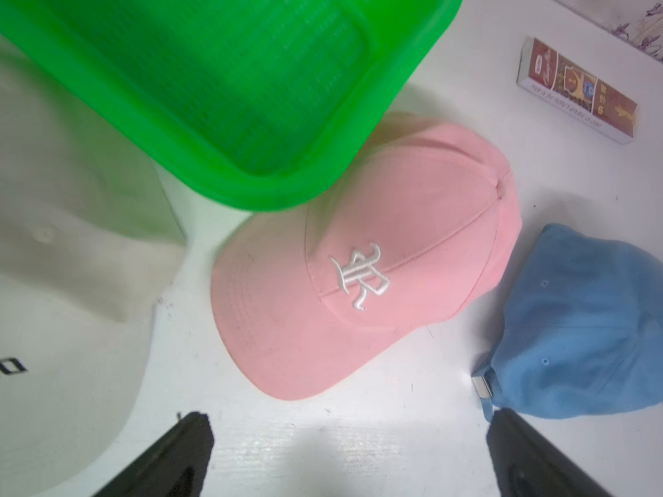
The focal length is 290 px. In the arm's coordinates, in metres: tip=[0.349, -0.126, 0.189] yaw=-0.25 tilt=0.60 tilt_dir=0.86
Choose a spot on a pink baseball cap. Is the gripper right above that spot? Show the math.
Pink baseball cap: at (332, 274)
Going straight down, the gripper lands at: (297, 335)
Error right in the image ≈ 0.022 m
Error up in the image ≈ 0.046 m
Image right, in the arm's axes = (cos(yaw), sin(yaw)) = (cos(-0.25), sin(-0.25)) = (0.969, -0.247)
Image up, in the arm's axes = (-sin(yaw), cos(yaw)) = (0.247, 0.969)
Move = error right × image right + error up × image up = 0.022 × (0.969, -0.247) + 0.046 × (0.247, 0.969) = (0.033, 0.039) m
Target = tip + move = (0.349, -0.126) + (0.033, 0.039) = (0.382, -0.087) m
Distance to move = √(0.033² + 0.039²) = 0.051 m
Lined up (within 0.02 m)? 0.051 ≥ 0.02, so no
